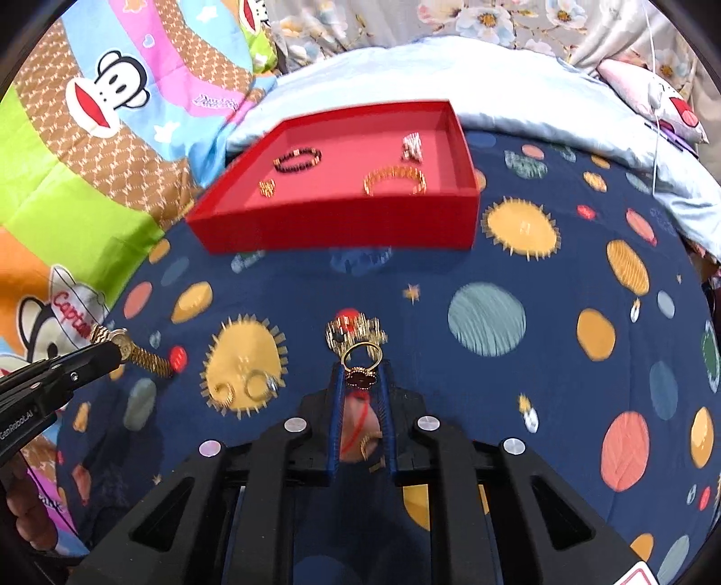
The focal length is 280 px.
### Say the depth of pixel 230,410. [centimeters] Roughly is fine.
About 15 cm.

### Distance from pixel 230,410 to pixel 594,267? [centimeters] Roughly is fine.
About 28 cm.

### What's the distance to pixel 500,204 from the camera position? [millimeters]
About 212 mm.

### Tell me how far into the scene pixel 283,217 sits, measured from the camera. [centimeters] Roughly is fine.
About 19 cm.

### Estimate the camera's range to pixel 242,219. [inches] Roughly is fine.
About 8 in.

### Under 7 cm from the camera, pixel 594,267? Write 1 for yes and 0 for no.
0

